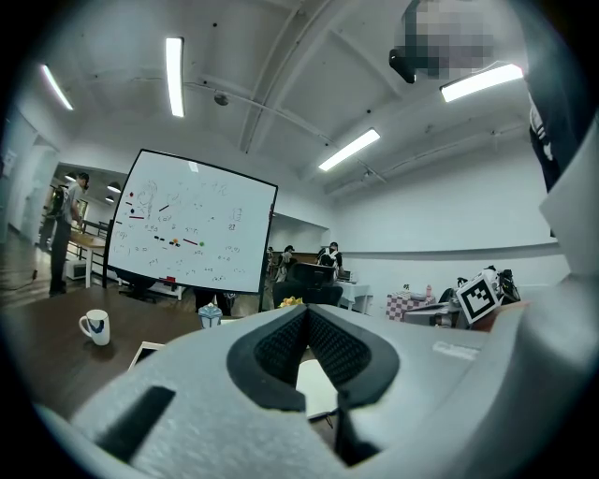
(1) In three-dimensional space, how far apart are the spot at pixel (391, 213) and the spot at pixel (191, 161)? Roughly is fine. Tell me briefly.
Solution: Around 3.2 meters, point to point.
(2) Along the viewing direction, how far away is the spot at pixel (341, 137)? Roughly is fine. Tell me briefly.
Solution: 2.3 meters, roughly.
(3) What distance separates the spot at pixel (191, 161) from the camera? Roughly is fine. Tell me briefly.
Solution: 0.8 meters or so.
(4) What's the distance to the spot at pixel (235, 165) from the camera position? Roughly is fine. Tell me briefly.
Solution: That's 2.8 meters.
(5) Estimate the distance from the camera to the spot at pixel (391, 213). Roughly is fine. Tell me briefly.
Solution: That's 2.6 meters.
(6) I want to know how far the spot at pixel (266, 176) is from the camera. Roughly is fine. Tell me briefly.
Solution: Around 3.1 meters.
